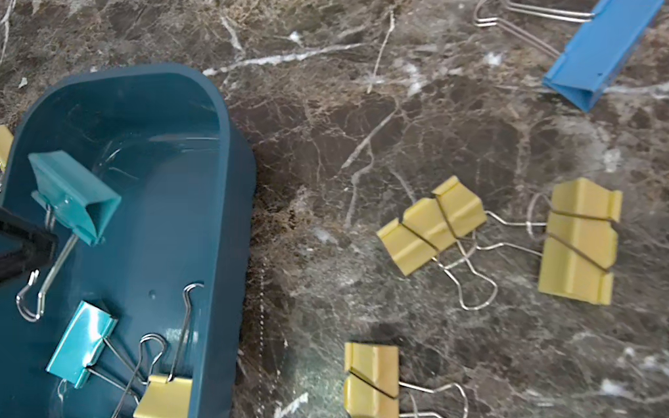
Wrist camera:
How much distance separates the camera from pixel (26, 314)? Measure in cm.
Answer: 26.5 cm
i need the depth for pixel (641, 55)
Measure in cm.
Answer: 25.0 cm
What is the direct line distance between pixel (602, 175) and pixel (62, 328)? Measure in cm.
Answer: 34.2 cm
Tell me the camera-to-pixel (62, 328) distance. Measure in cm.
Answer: 29.0 cm
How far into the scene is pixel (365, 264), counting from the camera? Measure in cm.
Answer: 25.8 cm
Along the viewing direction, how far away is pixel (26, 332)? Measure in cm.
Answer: 26.5 cm
